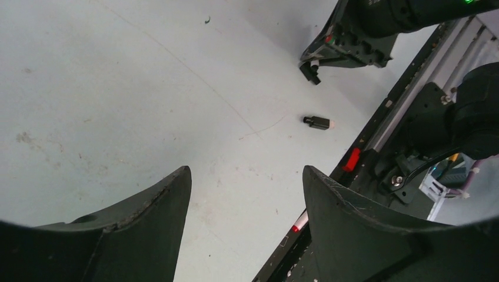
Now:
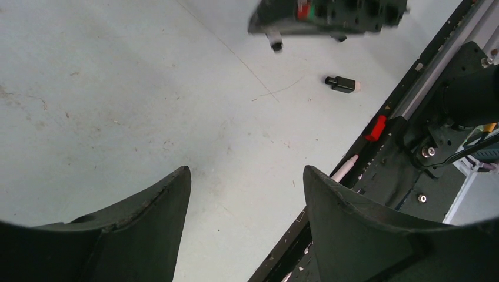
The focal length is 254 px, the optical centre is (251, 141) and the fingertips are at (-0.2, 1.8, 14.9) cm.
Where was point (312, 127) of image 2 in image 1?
[292, 161]
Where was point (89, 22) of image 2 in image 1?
[101, 77]
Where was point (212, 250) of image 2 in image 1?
[204, 274]
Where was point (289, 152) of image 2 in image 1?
[272, 183]
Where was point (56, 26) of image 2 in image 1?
[73, 81]
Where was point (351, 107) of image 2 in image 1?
[326, 142]
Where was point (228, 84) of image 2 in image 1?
[218, 126]
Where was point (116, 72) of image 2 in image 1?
[123, 118]
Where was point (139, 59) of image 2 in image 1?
[142, 106]
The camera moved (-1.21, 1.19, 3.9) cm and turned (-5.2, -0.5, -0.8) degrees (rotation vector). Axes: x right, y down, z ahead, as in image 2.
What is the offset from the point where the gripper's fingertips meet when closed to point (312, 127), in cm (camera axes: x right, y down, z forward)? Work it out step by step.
Same point in image 1: (292, 161)
Lens distortion: small
With the camera's turn undone = (292, 161) rotated by (5.2, 0.5, 0.8) degrees = (294, 139)
Disparity in x = 294 - 312 = -18 px
Pixels from centre = 294 - 251 = 43 px
Depth = (focal length × move right - pixels from centre × move ahead) / disparity = (254 × (-1.21) - 43 × 3.9) / (-18) = (-307.34 - 167.7) / (-18) = -475.04 / (-18) = 26.4 cm
Right of the camera = (x - centre x) × depth / focal length = (312 - 251) × 26.4 / 254 = 6.3 cm
Down from the camera = (y - centre y) × depth / focal length = (127 - 141) × 26.4 / 254 = -1.5 cm
Offset = (right, down, depth) - fingertips = (6.3, -1.5, 26.4) - (-0.2, 1.8, 14.9) = (6.5, -3.3, 11.5) cm
Between the fingers? no
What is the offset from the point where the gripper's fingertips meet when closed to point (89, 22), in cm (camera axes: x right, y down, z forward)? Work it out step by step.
Same point in image 1: (101, 77)
Lens distortion: small
With the camera's turn undone = (101, 77) rotated by (5.2, 0.5, 0.8) degrees = (101, 50)
Disparity in y = 50 - 22 = 28 px
Pixels from centre = 50 - 141 = -91 px
Depth = (focal length × move down - pixels from centre × move ahead) / disparity = (254 × 1.19 - (-91) × 3.9) / 28 = (302.26 - (-354.9)) / 28 = 657.16 / 28 = 23.5 cm
Right of the camera ≈ -15.2 cm
Down from the camera ≈ -11.2 cm
Offset = (right, down, depth) - fingertips = (-15.2, -11.2, 23.5) - (-0.2, 1.8, 14.9) = (-15.0, -13.0, 8.6) cm
Between the fingers? no
